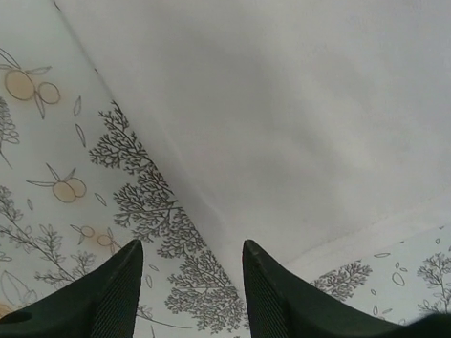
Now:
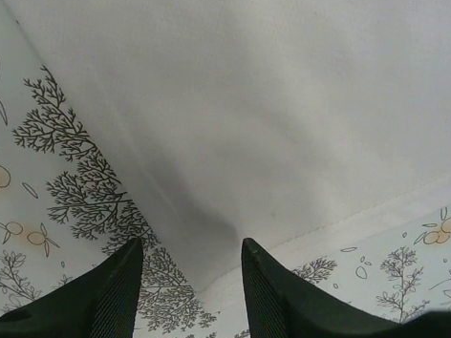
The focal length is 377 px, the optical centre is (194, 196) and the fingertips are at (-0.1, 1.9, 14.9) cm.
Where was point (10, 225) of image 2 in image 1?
[84, 229]
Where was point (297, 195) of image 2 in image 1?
[325, 202]
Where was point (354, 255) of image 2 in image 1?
[388, 261]
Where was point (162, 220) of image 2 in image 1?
[207, 225]
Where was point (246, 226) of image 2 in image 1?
[280, 231]
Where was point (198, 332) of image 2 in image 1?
[243, 334]
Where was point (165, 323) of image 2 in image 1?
[213, 323]
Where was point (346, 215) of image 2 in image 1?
[373, 221]
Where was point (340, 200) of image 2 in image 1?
[366, 207]
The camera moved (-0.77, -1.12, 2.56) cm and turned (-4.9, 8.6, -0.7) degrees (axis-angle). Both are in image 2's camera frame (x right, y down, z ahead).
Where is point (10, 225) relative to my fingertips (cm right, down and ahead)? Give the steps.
Same point in image 1: (84, 229)
Lens distortion: small
With the camera's turn undone = (84, 229) rotated by (4.9, -8.6, 0.7) degrees = (20, 196)
Disparity in y = 196 - 225 = -29 px
Pixels from centre = 196 - 196 = 0 px
Depth = (focal length * move down - pixels from centre * move ahead) / disparity = (377 * (-1.12) - 0 * 2.56) / (-29) = (-422.24 - 0) / (-29) = -422.24 / (-29) = 14.6 cm
Right of the camera = (x - centre x) * depth / focal length = (10 - 194) * 14.6 / 377 = -7.1 cm
Down from the camera = (y - centre y) * depth / focal length = (225 - 196) * 14.6 / 377 = 1.1 cm
From the fingertips = (right, down, depth) - fingertips = (-7.1, 1.1, 14.6) - (-0.1, 1.9, 14.9) = (-7.0, -0.8, -0.3) cm
Between the fingers? no
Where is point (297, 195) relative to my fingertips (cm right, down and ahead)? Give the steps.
Same point in image 1: (325, 202)
Lens distortion: small
With the camera's turn undone = (325, 202) rotated by (4.9, -8.6, 0.7) degrees = (265, 171)
Disparity in x = 265 - 297 = -32 px
Pixels from centre = 265 - 194 = 71 px
Depth = (focal length * move right - pixels from centre * move ahead) / disparity = (377 * (-0.77) - 71 * 2.56) / (-32) = (-290.29 - 181.76) / (-32) = -472.05 / (-32) = 14.8 cm
Right of the camera = (x - centre x) * depth / focal length = (297 - 194) * 14.8 / 377 = 4.0 cm
Down from the camera = (y - centre y) * depth / focal length = (195 - 196) * 14.8 / 377 = 0.0 cm
From the fingertips = (right, down, depth) - fingertips = (4.0, 0.0, 14.8) - (-0.1, 1.9, 14.9) = (4.1, -1.9, -0.1) cm
Between the fingers? maybe
